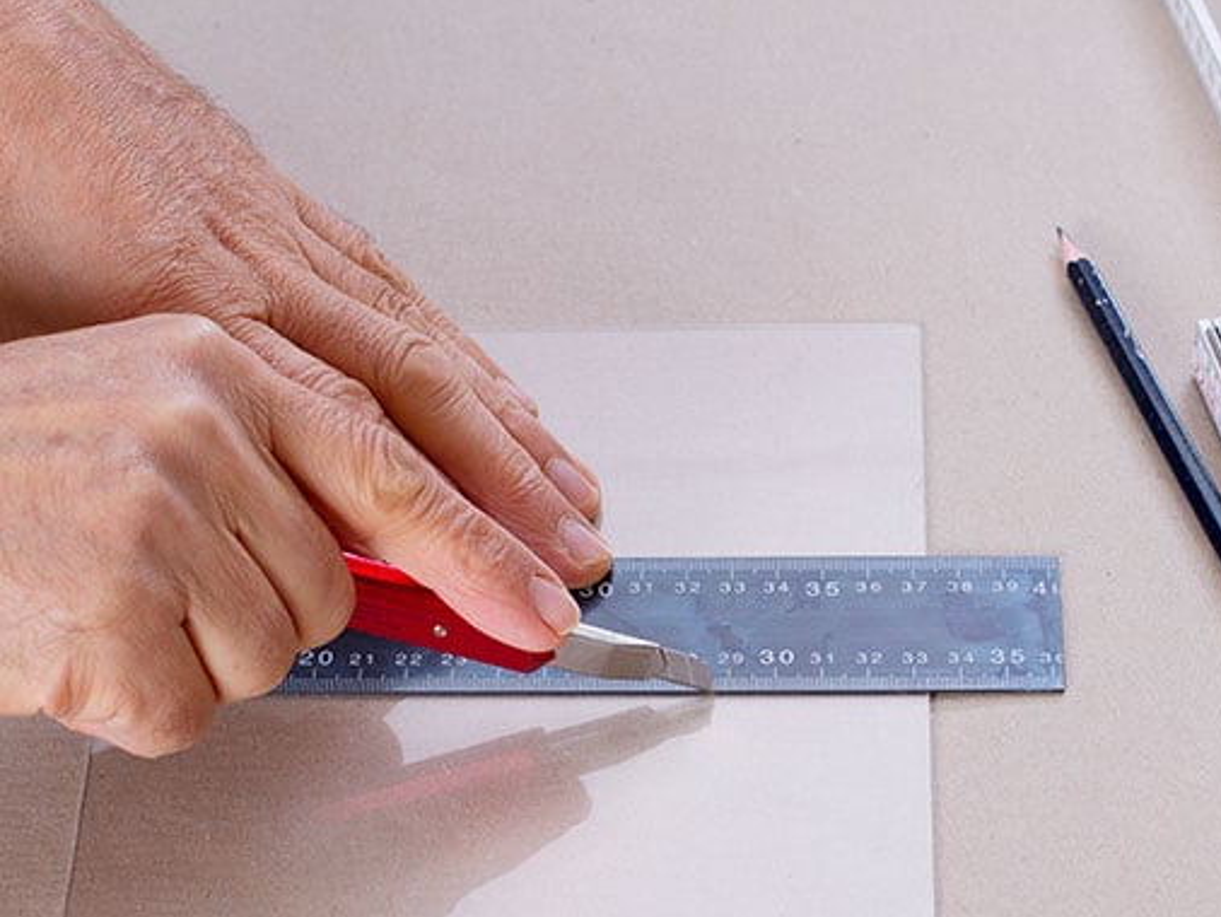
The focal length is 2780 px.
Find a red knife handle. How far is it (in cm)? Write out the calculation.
Pixel: (423, 618)
Edge pixels: (343, 561), (534, 669)
Size in pixels = sqrt((534 - 343)^2 + (669 - 561)^2) = 219 px
Physical size ≈ 4.7 cm
Distance = focal length * physical size / size in pixels = 2780 * 4.7 / 219 = 59.7 cm
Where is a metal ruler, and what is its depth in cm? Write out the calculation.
Pixel: (773, 631)
Edge pixels: (295, 667), (1055, 609)
Size in pixels = sqrt((1055 - 295)^2 + (667 - 609)^2) = 762 px
Physical size ≈ 17.0 cm
Distance = focal length * physical size / size in pixels = 2780 * 17.0 / 762 = 62.0 cm
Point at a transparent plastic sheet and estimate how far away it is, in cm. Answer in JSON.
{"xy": [548, 848], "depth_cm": 59.7}
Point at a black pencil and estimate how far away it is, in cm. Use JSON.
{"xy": [1166, 430], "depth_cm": 63.9}
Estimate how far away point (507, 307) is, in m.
0.67
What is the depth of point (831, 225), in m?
0.68
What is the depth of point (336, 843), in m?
0.60
